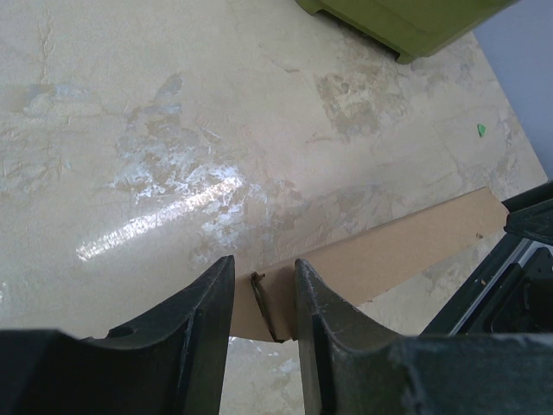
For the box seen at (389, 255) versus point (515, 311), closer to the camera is the box seen at (389, 255).
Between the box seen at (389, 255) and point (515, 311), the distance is 0.365 metres.
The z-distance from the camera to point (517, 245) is 0.489 metres.
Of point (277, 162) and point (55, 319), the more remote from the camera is point (277, 162).
